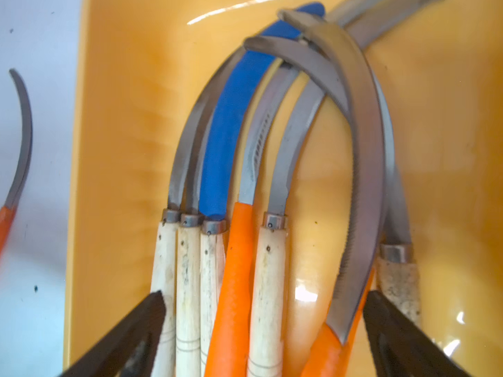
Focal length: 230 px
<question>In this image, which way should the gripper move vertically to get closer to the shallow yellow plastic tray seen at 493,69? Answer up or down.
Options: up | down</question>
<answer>up</answer>
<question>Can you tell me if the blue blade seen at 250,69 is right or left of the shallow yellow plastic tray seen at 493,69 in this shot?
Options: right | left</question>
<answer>left</answer>
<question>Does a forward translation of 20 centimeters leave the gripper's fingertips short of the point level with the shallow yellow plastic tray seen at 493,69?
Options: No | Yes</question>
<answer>No</answer>
